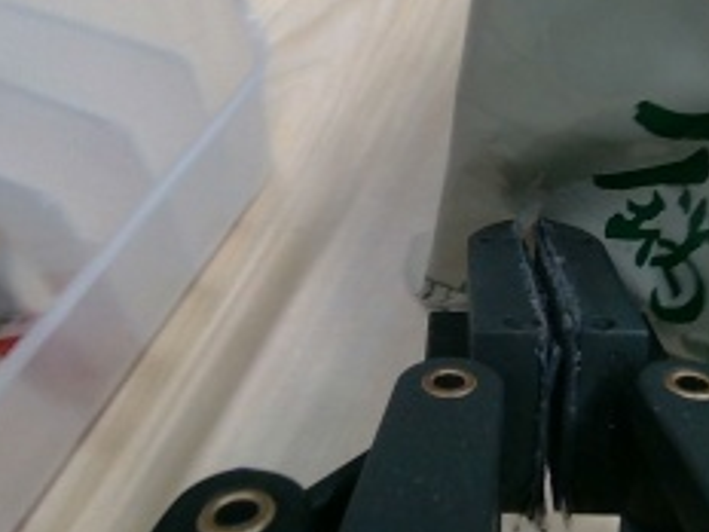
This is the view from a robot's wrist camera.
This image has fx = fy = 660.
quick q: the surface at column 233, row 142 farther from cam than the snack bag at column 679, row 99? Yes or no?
Yes

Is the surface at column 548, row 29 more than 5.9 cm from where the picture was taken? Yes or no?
Yes

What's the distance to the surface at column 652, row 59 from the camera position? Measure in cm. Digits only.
10

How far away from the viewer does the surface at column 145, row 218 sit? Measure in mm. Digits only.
164

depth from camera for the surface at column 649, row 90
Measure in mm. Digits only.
98

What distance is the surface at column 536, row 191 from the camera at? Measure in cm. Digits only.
11

